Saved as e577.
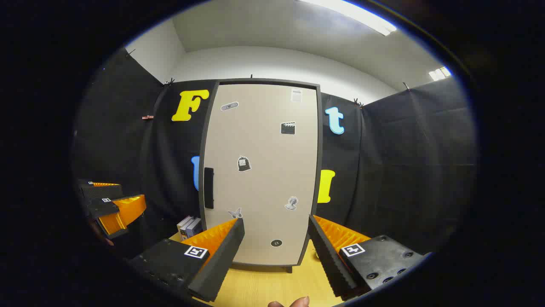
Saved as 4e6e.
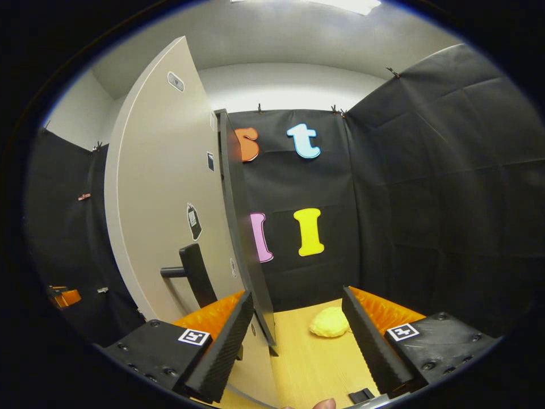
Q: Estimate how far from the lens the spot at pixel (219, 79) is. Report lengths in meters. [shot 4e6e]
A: ~1.049 meters
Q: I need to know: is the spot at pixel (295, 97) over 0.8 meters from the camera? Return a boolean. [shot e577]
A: false
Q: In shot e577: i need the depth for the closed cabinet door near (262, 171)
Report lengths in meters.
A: ~0.399 meters
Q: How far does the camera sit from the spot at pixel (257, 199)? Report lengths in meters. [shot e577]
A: ~0.394 meters
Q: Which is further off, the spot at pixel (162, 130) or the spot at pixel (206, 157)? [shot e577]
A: the spot at pixel (162, 130)
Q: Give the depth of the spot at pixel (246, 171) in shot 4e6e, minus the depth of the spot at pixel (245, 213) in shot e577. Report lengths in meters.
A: 0.592 meters
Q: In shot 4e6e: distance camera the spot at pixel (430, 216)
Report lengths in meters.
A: ~0.520 meters
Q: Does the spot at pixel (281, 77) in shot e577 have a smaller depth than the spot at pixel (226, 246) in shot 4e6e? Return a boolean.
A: false
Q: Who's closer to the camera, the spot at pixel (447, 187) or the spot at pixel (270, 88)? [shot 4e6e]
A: the spot at pixel (447, 187)
